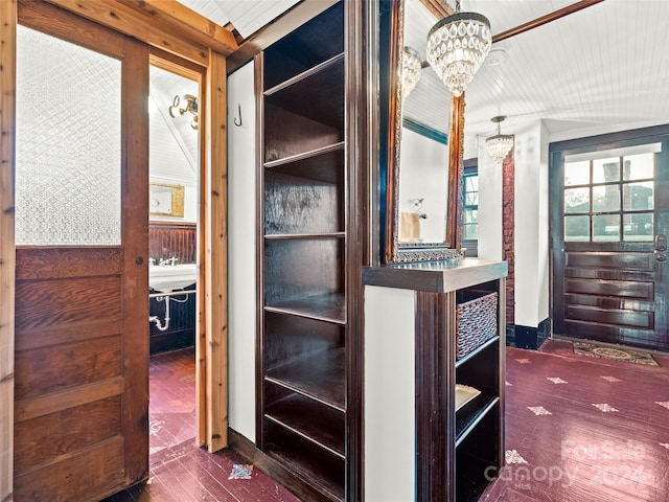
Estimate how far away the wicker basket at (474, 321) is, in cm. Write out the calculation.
Edges: (463, 290), (463, 358)
True span ≈ 29.1 cm
Span in the image = 358 - 290 = 68 px
Focal length ≈ 340 px
Distance = focal length * true span / span in the image = 340 * 29.1 / 68 = 145.5 cm
